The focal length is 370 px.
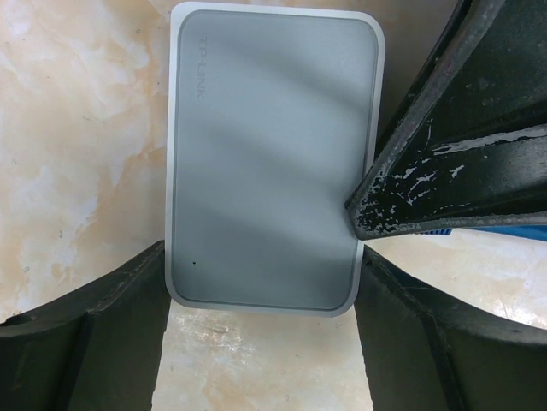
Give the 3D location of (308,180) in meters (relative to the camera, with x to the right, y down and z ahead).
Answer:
(0.012, -0.008, 0.125)

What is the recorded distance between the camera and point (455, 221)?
0.357ft

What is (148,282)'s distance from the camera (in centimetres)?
11.3

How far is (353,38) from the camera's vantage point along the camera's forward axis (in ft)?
0.387

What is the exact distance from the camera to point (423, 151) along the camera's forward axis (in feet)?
0.343

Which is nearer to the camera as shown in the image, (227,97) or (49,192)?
(227,97)

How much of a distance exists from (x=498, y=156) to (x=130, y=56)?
12.8 centimetres

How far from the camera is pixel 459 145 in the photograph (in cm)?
10.0

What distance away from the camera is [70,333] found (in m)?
0.068

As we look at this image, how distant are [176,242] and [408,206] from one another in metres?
0.077

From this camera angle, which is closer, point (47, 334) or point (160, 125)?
point (47, 334)

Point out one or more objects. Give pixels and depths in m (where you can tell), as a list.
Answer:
- blue cable [542,234]
- pale grey box [268,154]: 0.123 m

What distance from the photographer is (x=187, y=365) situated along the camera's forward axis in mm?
161

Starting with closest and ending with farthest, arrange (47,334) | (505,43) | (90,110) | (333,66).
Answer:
1. (47,334)
2. (505,43)
3. (333,66)
4. (90,110)

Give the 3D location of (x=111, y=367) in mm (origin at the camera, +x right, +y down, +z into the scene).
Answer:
(-38, 38, 86)

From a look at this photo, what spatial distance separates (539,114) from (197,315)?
0.136 metres

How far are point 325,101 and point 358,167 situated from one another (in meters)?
0.024

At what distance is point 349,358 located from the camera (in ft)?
0.535
